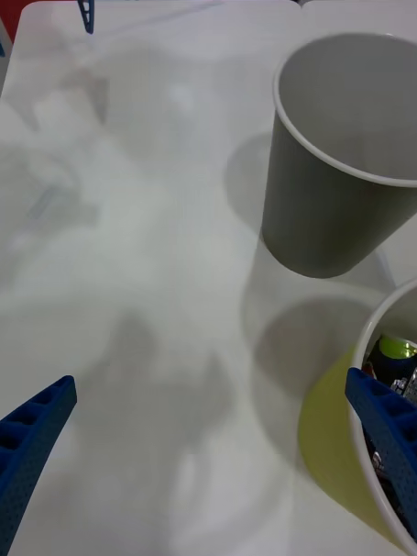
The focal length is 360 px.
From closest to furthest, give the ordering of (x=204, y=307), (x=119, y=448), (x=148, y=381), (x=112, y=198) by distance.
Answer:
(x=119, y=448) → (x=148, y=381) → (x=204, y=307) → (x=112, y=198)

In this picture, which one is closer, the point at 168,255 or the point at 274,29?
the point at 168,255

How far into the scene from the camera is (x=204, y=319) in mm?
465

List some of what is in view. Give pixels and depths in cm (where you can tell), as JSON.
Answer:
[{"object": "gray bin", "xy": [345, 159]}, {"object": "green bin", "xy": [360, 443], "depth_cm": 20.0}]

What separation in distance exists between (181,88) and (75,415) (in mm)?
567

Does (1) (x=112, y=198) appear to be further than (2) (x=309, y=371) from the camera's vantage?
Yes

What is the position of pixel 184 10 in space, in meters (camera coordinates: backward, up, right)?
(-0.760, 0.568, -0.050)

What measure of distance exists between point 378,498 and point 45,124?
0.655 m

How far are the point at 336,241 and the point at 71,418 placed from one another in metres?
0.355

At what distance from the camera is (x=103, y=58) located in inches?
26.50

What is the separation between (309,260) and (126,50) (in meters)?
0.554

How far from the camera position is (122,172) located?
55.9 centimetres

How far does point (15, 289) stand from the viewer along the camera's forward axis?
0.463 metres

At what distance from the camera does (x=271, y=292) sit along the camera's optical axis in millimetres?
487

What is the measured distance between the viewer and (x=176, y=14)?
0.753 m

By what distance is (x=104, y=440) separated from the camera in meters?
0.394

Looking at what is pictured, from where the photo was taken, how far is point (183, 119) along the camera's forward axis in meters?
0.619

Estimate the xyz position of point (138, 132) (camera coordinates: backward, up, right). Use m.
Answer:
(-0.598, 0.241, -0.116)
